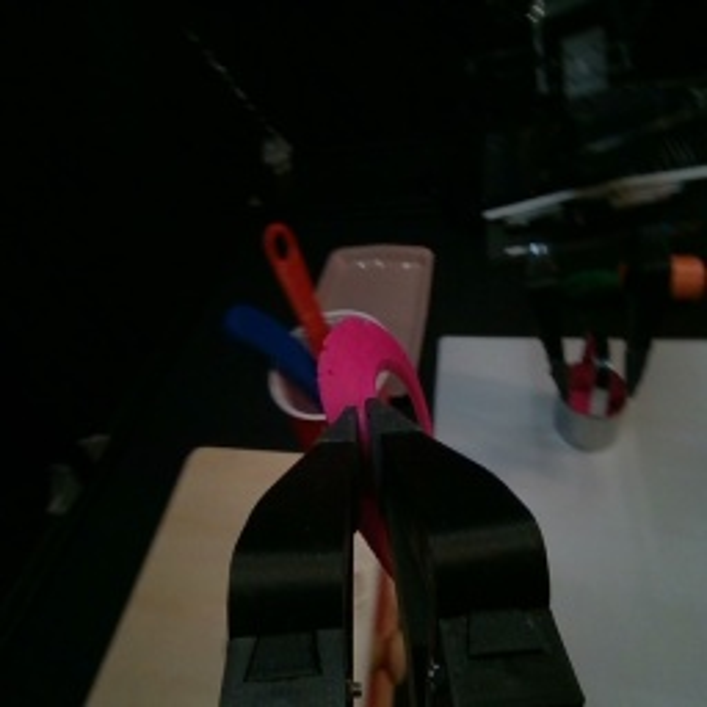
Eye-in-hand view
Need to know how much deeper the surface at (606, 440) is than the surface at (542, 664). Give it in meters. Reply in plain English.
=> Something like 0.309 m.
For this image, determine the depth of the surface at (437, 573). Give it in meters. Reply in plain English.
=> Somewhere near 0.071 m.
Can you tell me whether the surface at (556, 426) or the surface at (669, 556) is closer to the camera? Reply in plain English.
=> The surface at (669, 556) is in front.
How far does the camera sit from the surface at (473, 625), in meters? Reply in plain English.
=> Roughly 0.070 m from the viewpoint.
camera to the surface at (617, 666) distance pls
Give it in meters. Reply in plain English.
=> The surface at (617, 666) sits about 0.287 m away.
